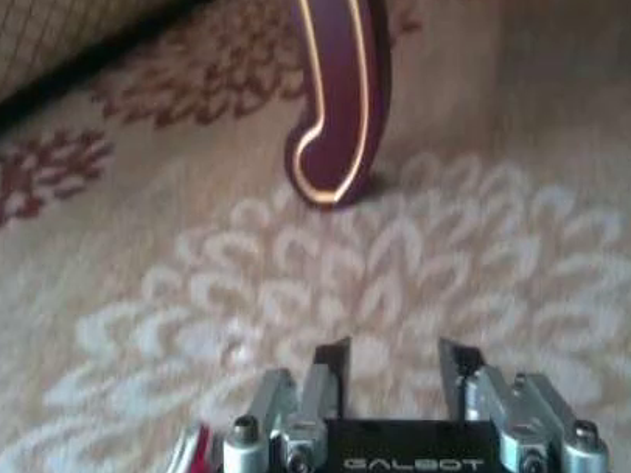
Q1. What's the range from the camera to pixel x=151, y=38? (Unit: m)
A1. Depth: 0.969 metres.

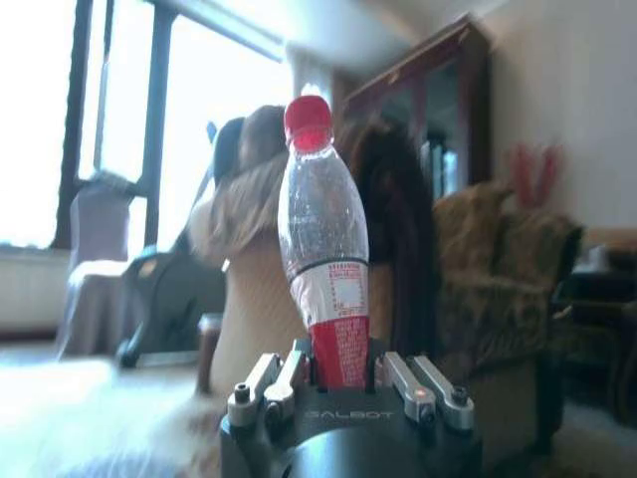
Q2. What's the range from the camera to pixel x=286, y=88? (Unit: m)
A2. Depth: 3.456 metres.

